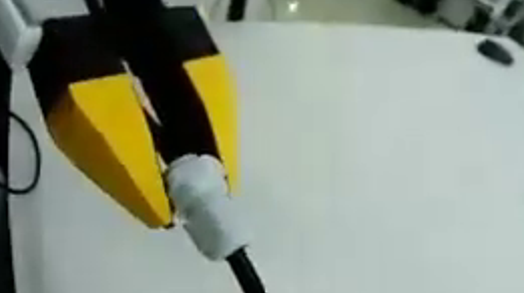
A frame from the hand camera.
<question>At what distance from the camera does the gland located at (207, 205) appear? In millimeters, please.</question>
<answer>approx. 117 millimeters</answer>
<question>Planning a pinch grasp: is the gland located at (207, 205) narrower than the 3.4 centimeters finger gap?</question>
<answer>yes</answer>
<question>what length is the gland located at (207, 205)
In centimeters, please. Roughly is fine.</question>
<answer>approx. 3 centimeters</answer>
